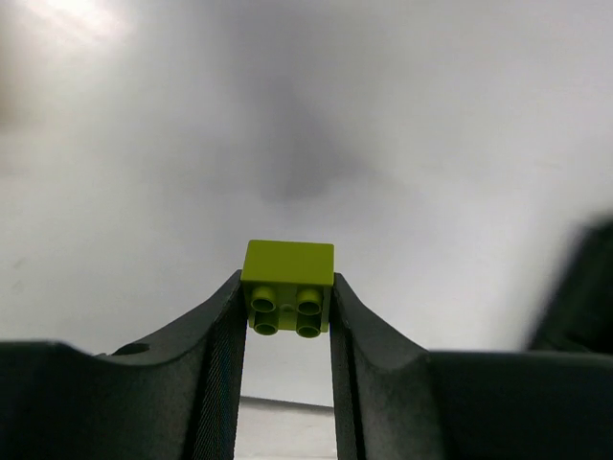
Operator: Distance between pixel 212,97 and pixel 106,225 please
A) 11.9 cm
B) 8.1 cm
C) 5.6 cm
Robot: B
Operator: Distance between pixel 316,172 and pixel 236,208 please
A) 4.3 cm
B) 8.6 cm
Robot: A
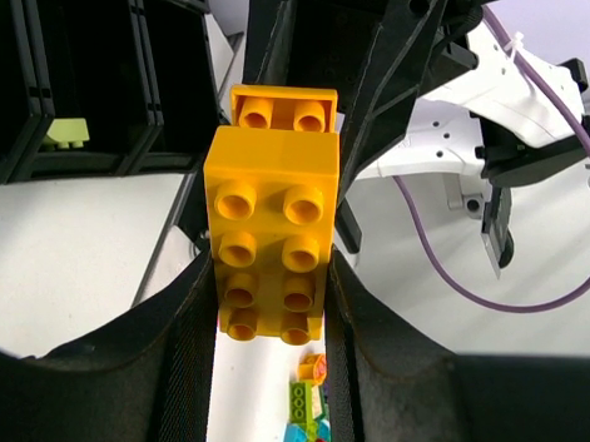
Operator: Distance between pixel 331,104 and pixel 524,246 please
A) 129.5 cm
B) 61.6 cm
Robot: A
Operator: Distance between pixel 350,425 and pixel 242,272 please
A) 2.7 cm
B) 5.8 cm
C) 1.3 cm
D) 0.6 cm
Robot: B
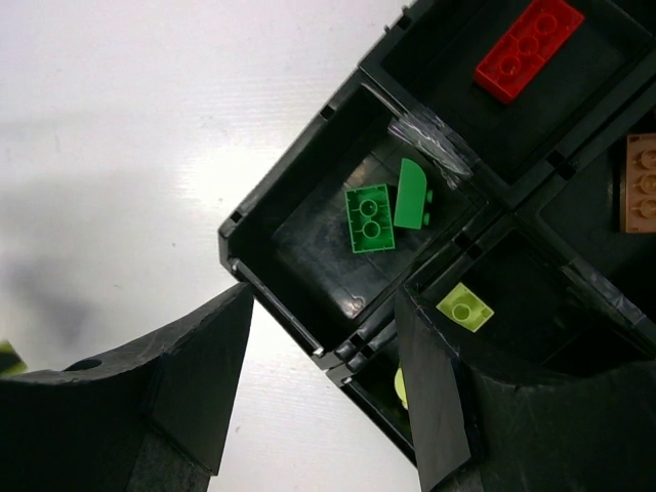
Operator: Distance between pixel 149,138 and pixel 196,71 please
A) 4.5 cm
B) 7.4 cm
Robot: B
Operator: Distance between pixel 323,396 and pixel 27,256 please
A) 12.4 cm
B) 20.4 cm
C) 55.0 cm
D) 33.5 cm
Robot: D
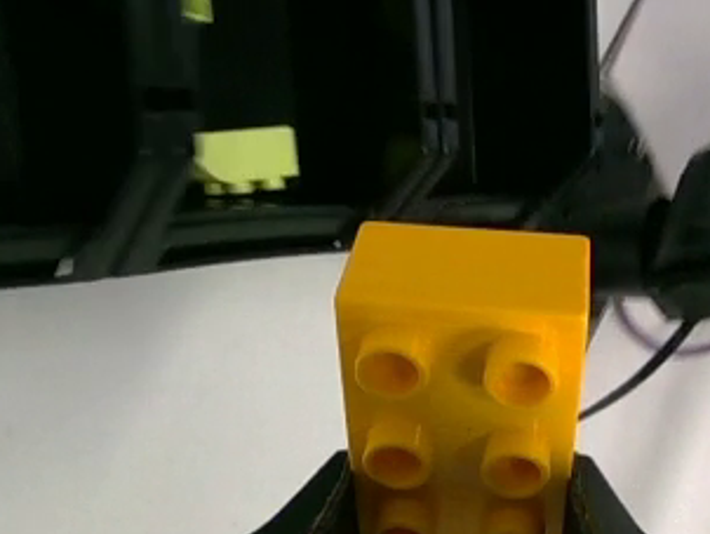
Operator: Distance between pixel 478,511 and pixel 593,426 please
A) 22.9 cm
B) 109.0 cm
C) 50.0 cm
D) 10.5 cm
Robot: C
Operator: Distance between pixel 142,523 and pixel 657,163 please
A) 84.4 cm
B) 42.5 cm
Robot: B
